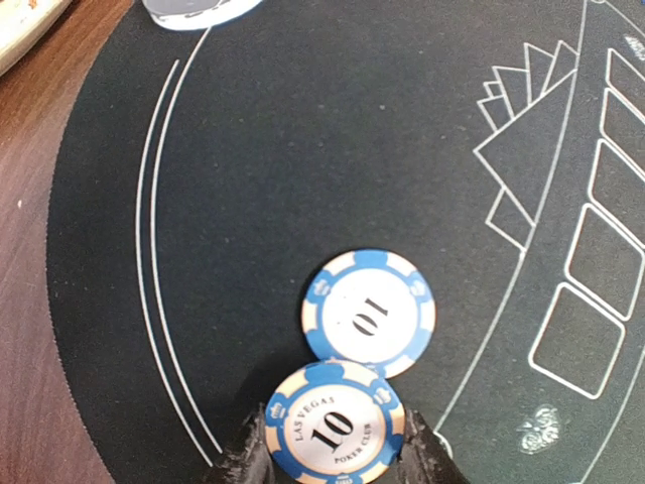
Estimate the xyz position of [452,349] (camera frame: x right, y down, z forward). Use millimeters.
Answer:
(39, 31, 102)

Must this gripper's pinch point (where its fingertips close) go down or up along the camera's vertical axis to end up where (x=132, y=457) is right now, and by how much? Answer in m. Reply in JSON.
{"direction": "down", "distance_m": 0.023}

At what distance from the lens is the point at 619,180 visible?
11.1cm

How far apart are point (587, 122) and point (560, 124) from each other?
1.8 centimetres

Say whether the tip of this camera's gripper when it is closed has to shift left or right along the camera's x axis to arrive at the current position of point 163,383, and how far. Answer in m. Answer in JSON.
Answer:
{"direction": "left", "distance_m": 0.057}

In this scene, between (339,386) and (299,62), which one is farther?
(299,62)

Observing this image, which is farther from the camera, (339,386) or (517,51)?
(517,51)

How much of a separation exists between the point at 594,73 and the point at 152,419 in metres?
0.242

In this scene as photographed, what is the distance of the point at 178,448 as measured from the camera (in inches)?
3.78

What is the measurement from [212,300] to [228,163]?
0.147ft

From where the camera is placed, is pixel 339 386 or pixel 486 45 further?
pixel 486 45

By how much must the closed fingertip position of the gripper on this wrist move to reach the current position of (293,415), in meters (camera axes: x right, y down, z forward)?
(-0.011, -0.008, -0.007)

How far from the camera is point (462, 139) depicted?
0.110 metres

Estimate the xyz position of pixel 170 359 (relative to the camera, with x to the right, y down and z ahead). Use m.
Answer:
(-0.053, 0.035, 0.099)

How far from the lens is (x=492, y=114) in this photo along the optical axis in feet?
0.365

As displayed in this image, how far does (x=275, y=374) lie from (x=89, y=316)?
71 mm

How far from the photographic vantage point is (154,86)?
0.109 meters

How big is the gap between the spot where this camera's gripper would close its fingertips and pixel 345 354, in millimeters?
23

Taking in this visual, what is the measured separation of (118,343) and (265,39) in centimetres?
12.3

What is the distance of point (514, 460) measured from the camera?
9.8cm

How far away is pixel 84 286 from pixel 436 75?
15.2cm

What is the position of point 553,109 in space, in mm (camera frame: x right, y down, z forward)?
(93, -60, 113)

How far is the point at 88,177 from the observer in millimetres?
105

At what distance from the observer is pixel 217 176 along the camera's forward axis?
10.6cm

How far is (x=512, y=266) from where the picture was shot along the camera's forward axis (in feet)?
0.346
